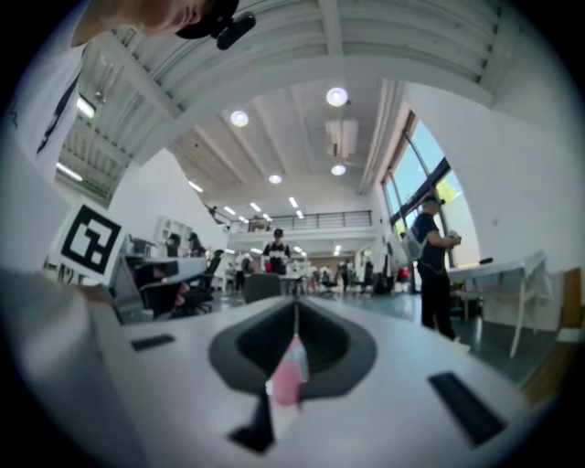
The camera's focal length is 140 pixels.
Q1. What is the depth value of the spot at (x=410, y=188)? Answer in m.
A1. 3.350 meters

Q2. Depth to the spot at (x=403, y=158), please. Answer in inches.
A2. 136.9 inches

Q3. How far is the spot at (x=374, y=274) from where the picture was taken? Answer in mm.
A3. 4441 millimeters

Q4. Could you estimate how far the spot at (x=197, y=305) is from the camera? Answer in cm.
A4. 131.4 centimeters

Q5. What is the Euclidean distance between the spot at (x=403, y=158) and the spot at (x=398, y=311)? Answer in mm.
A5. 4378 millimeters

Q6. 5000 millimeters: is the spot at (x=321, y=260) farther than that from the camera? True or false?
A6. True

